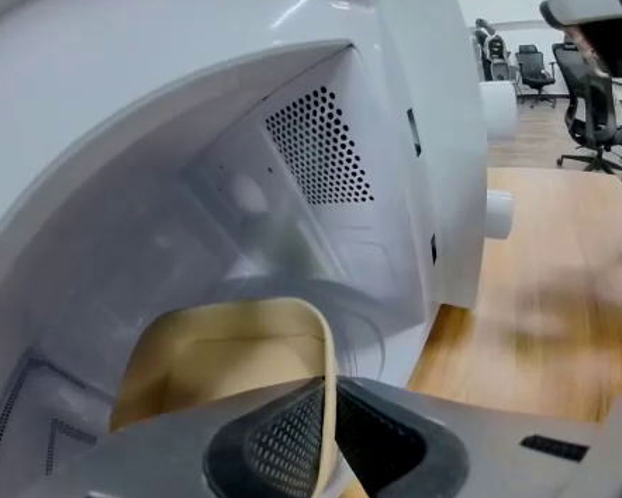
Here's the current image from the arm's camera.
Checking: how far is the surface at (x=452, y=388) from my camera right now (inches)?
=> Depth: 5.4 in.
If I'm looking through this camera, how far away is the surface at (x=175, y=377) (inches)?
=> The camera is 5.6 in from the surface at (x=175, y=377).
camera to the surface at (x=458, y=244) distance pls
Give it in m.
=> Depth: 0.139 m.
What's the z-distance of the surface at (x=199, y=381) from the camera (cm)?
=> Its depth is about 13.8 cm.
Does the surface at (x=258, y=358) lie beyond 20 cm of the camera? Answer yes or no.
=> No
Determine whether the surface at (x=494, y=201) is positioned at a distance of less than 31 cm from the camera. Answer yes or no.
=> Yes
